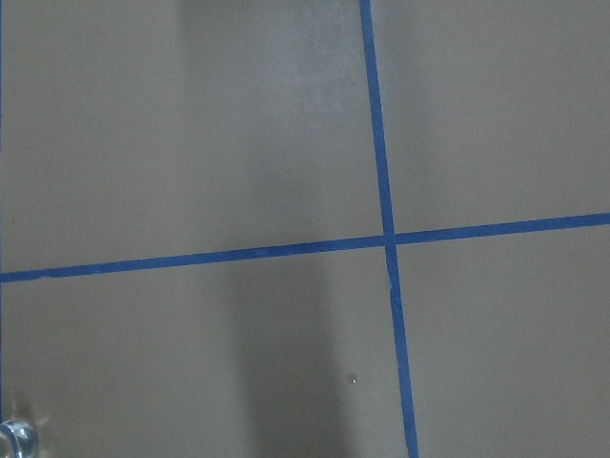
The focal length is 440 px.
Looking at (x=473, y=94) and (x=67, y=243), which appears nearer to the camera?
(x=473, y=94)

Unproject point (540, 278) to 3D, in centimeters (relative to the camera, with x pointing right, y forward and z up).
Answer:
(20.5, 38.5, -4.4)

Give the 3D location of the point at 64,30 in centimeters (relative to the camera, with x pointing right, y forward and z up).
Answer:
(-25.9, 47.0, 21.1)

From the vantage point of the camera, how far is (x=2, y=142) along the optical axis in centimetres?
46.7

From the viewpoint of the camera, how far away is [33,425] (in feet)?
1.415

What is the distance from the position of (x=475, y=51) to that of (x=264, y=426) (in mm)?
398

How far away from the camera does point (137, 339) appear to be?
426 millimetres

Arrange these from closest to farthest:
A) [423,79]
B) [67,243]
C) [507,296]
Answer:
[507,296] < [423,79] < [67,243]

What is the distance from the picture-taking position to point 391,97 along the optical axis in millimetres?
417

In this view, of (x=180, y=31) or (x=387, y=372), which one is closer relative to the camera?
(x=387, y=372)

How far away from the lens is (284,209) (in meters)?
0.420

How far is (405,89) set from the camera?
41.6 cm

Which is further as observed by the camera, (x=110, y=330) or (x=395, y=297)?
(x=110, y=330)

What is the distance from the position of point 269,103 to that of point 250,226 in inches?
4.81

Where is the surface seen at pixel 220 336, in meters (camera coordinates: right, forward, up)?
(-0.081, 0.416, -0.103)

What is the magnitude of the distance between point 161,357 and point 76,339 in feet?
0.295

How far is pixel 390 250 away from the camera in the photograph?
40.3cm

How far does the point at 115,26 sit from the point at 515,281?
469mm

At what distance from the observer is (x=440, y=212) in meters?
0.401

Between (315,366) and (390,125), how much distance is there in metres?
0.234

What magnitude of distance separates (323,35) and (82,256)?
0.324m

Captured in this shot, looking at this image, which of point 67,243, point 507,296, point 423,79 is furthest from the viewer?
point 67,243

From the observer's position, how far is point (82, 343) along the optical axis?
433 mm
